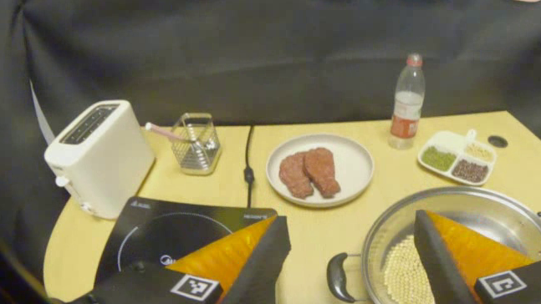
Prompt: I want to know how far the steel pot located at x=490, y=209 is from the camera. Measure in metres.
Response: About 0.31 metres.

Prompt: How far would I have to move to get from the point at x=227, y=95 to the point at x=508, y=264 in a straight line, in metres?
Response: About 0.67 metres.

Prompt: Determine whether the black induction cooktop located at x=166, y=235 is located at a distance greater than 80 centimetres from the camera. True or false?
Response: False.

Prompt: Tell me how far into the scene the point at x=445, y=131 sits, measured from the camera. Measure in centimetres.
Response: About 55 centimetres.

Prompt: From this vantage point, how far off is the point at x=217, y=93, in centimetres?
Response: About 66 centimetres.

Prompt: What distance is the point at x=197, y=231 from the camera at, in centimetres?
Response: About 40 centimetres.

